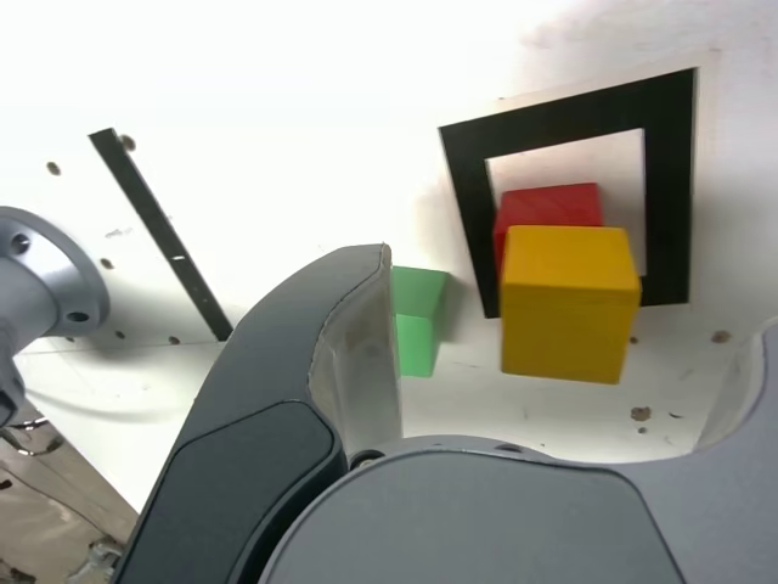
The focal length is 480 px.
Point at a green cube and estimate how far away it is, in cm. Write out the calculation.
Pixel: (417, 288)
Opposite edges: (410, 374), (419, 269)
Span in the image = sqrt((419 - 410)^2 + (374 - 269)^2) = 105 px
Actual span ≈ 5.5 cm
Depth = focal length * actual span / span in the image = 480 * 5.5 / 105 = 25.1 cm
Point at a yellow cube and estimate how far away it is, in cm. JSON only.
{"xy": [571, 282], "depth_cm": 14.7}
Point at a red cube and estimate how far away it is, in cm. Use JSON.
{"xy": [568, 203], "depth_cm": 19.3}
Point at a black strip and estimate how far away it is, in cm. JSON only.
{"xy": [106, 142], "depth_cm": 25.9}
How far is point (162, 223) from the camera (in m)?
0.283
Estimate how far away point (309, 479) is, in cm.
6.4
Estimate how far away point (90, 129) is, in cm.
25.7
